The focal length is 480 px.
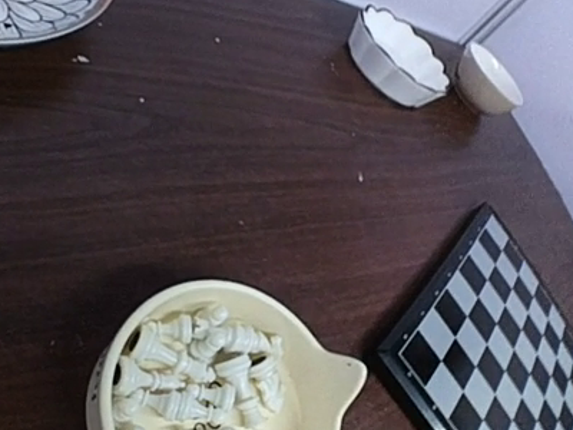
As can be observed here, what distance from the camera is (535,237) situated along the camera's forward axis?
59.0 cm

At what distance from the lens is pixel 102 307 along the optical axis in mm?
239

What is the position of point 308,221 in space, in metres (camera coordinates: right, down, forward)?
(0.017, 0.005, 0.360)

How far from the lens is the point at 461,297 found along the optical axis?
0.396 m

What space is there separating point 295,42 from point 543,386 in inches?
17.00

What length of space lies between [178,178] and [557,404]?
41.6 centimetres

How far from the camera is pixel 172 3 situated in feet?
1.346

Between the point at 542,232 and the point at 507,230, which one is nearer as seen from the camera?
the point at 507,230

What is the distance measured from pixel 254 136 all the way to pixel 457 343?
23.1 cm

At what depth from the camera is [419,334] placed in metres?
0.341

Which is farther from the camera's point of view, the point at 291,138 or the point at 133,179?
the point at 291,138

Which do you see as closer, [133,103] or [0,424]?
[0,424]

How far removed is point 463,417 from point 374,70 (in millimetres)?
365

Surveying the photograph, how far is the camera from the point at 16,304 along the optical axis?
0.212 m

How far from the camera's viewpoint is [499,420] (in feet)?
1.134

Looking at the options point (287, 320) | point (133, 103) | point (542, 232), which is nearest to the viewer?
point (287, 320)

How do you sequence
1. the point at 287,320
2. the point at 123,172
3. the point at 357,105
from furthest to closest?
the point at 357,105 → the point at 123,172 → the point at 287,320

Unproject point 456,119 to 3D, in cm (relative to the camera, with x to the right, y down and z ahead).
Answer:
(23.3, -12.8, 62.4)

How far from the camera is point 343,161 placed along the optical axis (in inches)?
16.68

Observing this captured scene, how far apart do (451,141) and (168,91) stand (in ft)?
1.231

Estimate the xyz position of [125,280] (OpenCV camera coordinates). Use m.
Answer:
(-0.089, 0.036, 0.255)

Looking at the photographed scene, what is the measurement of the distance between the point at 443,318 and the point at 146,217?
24.0cm

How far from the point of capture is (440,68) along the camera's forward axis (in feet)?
1.901
